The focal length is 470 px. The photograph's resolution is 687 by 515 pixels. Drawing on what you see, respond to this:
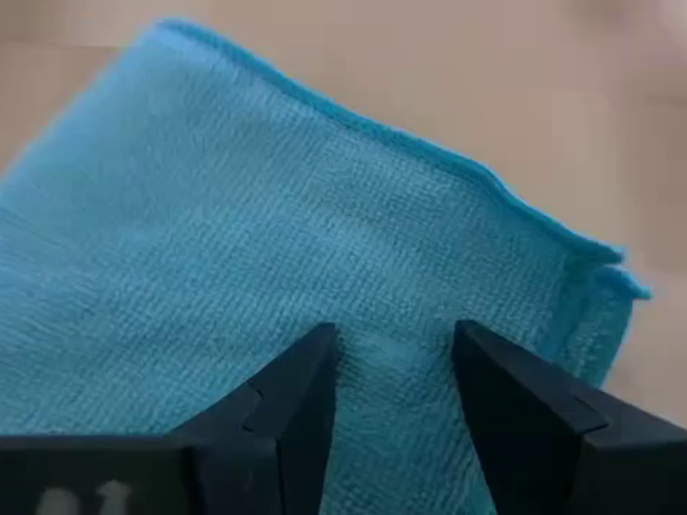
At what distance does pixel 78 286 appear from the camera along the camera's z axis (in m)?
0.110

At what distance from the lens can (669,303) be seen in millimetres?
115

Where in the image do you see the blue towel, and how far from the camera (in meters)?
(246, 272), 0.115 meters

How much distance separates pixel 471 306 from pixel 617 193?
56 mm

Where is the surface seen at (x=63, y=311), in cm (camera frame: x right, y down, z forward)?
(-6.5, 1.3, 10.8)

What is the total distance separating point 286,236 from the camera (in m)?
0.118

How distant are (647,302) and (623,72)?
77mm

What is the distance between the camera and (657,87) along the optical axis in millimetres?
143

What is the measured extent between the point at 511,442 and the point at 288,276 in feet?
0.205

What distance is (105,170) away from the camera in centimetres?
12.2

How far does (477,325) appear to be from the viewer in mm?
102

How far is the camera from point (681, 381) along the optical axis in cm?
10.8

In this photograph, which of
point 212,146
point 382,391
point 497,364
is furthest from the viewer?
point 212,146

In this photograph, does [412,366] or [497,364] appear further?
[412,366]

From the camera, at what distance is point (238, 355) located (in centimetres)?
10.7

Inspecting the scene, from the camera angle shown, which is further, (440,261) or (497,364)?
(440,261)

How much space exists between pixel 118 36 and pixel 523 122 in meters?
0.126

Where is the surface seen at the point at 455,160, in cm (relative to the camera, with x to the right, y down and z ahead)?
(3.0, -2.6, 12.5)
